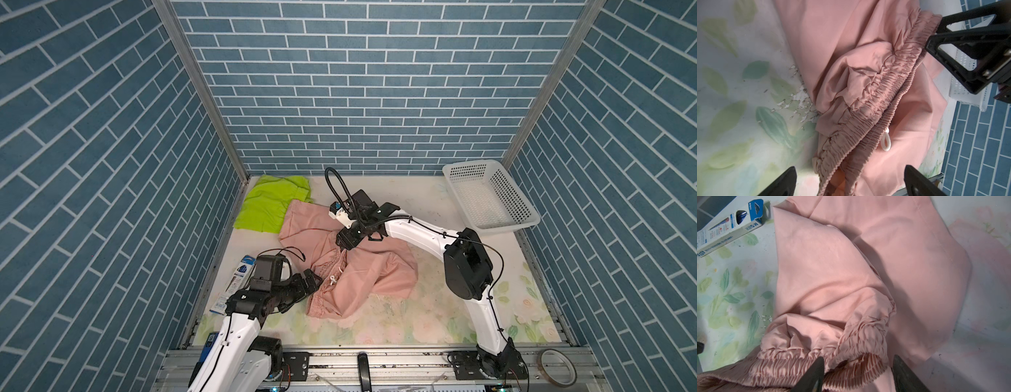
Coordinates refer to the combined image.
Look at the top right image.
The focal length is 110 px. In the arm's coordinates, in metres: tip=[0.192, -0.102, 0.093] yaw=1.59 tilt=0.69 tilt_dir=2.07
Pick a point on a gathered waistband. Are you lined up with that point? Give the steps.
Gathered waistband: at (892, 95)
Where the gripper would land if it went straight down: (814, 135)
Offset right in the image ≈ 0.080 m
Offset up in the image ≈ 0.055 m
Image right, in the arm's axes = (cos(yaw), sin(yaw)) = (cos(1.59), sin(1.59)) = (-0.019, 1.000)
Image up, in the arm's axes = (-sin(yaw), cos(yaw)) = (-1.000, -0.019)
Move = offset right × image right + offset up × image up = 0.080 × (-0.019, 1.000) + 0.055 × (-1.000, -0.019) = (-0.057, 0.079) m
Target = tip + move = (0.192, -0.102) + (-0.057, 0.079) = (0.135, -0.023) m
Distance to move = √((-0.057)² + 0.079²) = 0.097 m
Lined up (within 0.02 m)? 0.097 ≥ 0.02, so no
